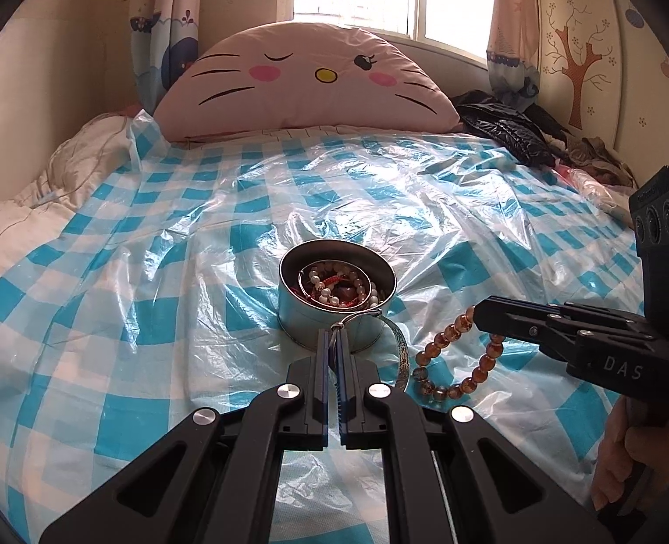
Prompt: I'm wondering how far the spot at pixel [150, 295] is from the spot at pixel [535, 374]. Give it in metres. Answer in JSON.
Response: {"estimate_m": 0.370}

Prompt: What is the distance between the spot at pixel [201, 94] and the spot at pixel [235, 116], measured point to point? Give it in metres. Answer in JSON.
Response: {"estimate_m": 0.139}

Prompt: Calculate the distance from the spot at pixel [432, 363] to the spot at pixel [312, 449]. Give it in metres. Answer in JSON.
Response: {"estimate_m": 0.157}

